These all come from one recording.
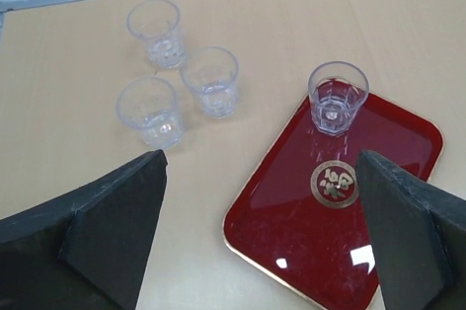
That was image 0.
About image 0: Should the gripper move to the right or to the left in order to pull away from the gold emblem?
left
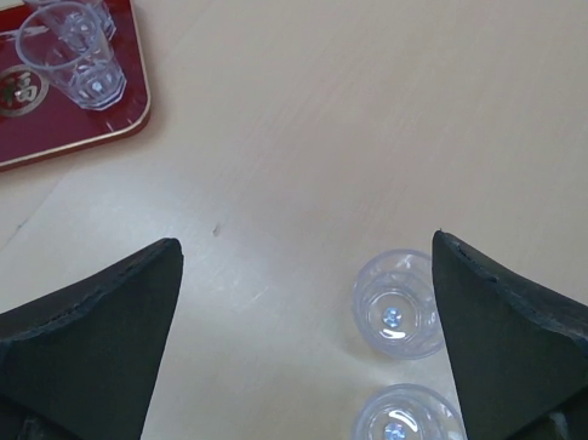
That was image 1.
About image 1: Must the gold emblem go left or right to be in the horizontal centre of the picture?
right
